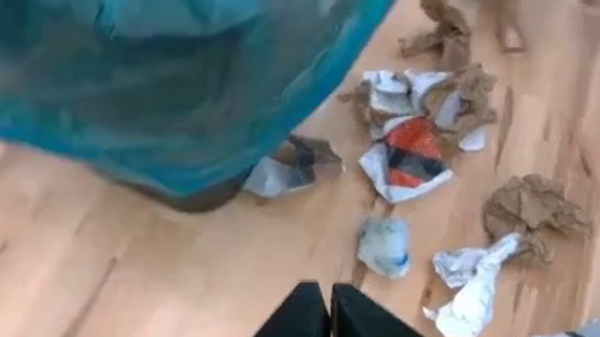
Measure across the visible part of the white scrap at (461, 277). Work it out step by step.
Actual size ≈ 4.7 cm
Endpoints: (435, 267), (494, 290)
Size in pixels = √((494 - 435)² + (290 - 267)²) = 63 px
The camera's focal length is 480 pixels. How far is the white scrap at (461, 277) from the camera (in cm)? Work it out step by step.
Depth = focal length · actual size / size in pixels = 480 · 4.7 / 63 = 35.8 cm
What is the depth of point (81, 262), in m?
0.36
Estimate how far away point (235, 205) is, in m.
0.39
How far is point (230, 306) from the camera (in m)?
0.36
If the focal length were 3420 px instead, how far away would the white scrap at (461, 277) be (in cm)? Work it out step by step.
Depth = focal length · actual size / size in pixels = 3420 · 4.7 / 63 = 255.1 cm
